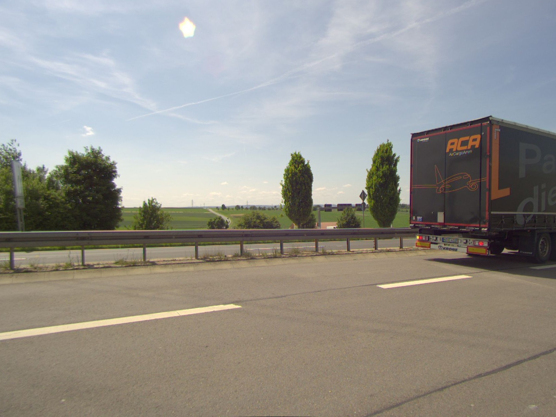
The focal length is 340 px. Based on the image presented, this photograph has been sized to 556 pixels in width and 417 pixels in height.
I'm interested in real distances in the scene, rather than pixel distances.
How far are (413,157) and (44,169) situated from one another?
133 ft

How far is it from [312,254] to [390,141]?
28.2m

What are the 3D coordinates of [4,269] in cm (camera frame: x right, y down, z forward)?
(-545, 117, 681)

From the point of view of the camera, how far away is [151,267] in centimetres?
784

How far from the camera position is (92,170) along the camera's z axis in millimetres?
36187

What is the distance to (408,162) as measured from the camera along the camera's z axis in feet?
37.0

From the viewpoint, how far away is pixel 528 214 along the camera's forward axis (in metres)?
10.1

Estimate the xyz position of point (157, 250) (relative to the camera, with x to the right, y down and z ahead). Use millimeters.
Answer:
(-4601, 1532, 13087)

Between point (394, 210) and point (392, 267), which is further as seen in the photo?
point (394, 210)

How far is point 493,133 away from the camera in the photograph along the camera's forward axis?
9233mm

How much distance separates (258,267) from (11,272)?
5.07 meters

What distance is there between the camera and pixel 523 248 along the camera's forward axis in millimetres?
10552

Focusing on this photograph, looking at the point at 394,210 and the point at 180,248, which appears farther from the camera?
the point at 394,210

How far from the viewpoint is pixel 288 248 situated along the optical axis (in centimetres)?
1125

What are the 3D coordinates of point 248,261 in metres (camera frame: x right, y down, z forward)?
(-0.78, 1.34, 9.03)

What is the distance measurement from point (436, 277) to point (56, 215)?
33.3 m

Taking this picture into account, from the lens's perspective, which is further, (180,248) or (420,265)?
(180,248)

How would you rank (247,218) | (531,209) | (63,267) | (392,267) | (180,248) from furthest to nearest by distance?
(247,218) → (180,248) → (531,209) → (392,267) → (63,267)

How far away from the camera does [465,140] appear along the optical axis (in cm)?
959

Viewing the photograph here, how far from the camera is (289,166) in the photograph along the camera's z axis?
30.5 m

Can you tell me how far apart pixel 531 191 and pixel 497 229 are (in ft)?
4.68

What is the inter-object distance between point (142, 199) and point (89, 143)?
7708mm

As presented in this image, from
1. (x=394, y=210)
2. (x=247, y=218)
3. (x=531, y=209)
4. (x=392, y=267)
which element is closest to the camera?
(x=392, y=267)
